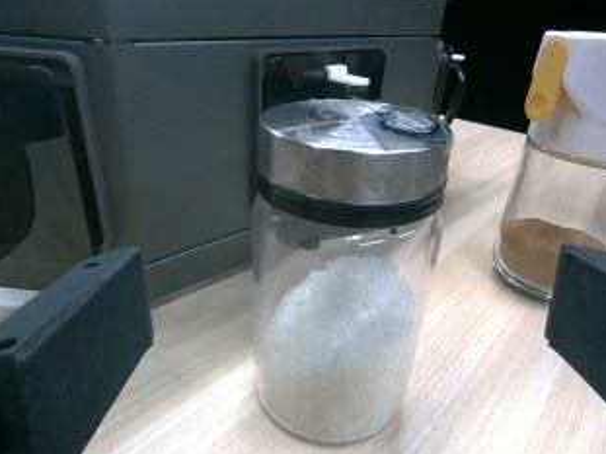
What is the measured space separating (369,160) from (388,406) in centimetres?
9.0

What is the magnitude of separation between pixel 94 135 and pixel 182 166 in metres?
0.035

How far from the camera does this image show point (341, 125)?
115 millimetres

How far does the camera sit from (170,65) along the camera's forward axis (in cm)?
15.8

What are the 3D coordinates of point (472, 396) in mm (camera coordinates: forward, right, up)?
(164, 67, -67)

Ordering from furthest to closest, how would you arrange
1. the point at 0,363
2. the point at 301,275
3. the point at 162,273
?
the point at 162,273, the point at 301,275, the point at 0,363

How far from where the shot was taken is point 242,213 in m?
0.212

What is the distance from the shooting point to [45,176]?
0.157m

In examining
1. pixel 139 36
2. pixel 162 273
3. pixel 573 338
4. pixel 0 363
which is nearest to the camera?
pixel 0 363

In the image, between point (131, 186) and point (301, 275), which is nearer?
point (301, 275)

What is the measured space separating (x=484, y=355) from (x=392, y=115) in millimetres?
122

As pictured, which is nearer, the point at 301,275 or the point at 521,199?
the point at 301,275

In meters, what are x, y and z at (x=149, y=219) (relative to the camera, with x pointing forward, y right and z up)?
(0.178, -0.064, 0.003)

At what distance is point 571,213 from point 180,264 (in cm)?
18.4

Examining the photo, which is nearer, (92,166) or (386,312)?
(386,312)

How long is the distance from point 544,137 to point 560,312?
13.1cm

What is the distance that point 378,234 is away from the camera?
0.109m

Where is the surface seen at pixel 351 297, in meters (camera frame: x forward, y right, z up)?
(0.117, 0.014, -0.019)

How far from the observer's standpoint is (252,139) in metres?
0.197

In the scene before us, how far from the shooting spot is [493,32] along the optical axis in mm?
901

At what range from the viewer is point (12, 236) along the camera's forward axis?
17.1 centimetres

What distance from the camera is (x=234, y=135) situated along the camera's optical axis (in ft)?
0.623

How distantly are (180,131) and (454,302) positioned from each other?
158 millimetres
